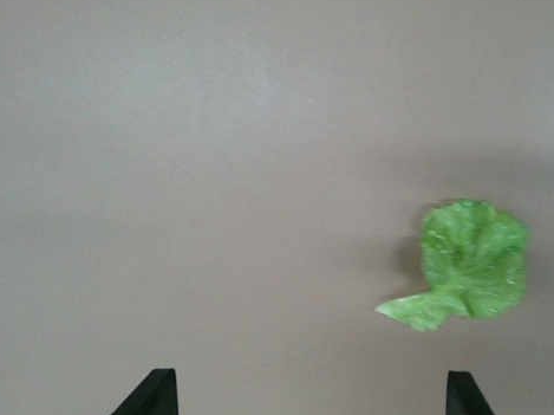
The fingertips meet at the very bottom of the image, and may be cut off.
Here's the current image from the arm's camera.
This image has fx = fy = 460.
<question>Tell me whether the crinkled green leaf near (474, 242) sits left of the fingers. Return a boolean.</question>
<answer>false</answer>
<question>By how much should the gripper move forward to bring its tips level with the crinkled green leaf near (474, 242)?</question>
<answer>around 30.2 centimetres</answer>
